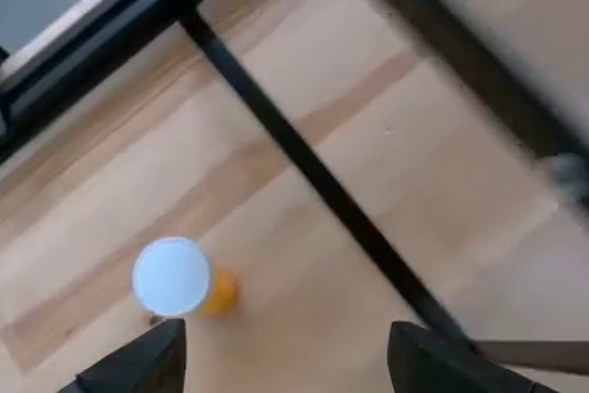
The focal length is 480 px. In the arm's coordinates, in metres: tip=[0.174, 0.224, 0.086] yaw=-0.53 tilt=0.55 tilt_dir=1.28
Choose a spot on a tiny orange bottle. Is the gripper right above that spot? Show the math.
Tiny orange bottle: pixel (177, 281)
Going straight down, the gripper lands at: (311, 347)
Gap right in the image: about -0.041 m
Gap up in the image: about 0.021 m
Image right, in the arm's axes = (cos(yaw), sin(yaw)) = (cos(-0.53), sin(-0.53)) = (0.863, -0.506)
Image up, in the arm's axes = (-sin(yaw), cos(yaw)) = (0.506, 0.863)
Move = gap right * image right + gap up * image up = -0.041 * (0.863, -0.506) + 0.021 * (0.506, 0.863) = (-0.025, 0.039) m
Target = tip + move = (0.174, 0.224) + (-0.025, 0.039) = (0.149, 0.263) m
Distance to move = sqrt((-0.025)^2 + 0.039^2) = 0.046 m
Lined up (within 0.02 m)? 0.046 >= 0.02, so no
